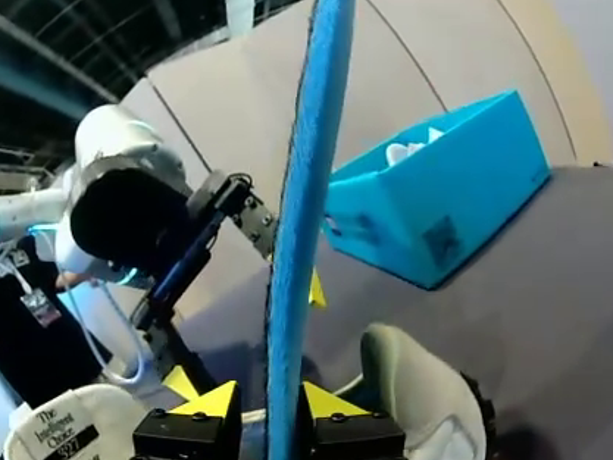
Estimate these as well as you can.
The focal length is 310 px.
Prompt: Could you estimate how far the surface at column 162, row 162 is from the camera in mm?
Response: about 255 millimetres

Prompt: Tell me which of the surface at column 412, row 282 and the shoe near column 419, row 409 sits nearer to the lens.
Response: the shoe near column 419, row 409

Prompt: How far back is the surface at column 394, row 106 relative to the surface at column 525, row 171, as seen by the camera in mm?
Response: about 1369 millimetres

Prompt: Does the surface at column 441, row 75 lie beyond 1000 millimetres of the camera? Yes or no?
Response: yes

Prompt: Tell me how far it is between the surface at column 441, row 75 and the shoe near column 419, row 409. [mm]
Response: about 2034 millimetres

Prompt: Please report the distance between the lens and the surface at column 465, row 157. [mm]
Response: about 323 millimetres

